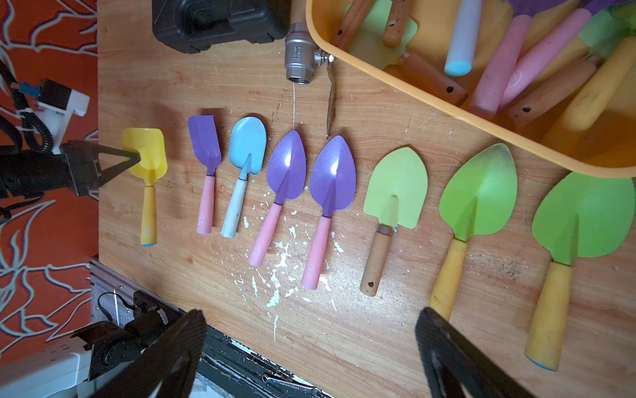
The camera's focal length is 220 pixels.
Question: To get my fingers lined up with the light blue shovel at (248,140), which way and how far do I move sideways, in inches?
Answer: 4.4 inches left

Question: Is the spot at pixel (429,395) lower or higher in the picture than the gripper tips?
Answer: lower

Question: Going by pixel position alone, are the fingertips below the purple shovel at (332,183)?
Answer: yes

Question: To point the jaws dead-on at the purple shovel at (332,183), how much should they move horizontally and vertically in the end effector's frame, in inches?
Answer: 1.1 inches right, 1.9 inches down

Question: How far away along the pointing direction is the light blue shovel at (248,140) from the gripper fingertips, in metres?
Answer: 0.317 metres

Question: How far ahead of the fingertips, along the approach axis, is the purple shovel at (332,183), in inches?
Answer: 9.6 inches

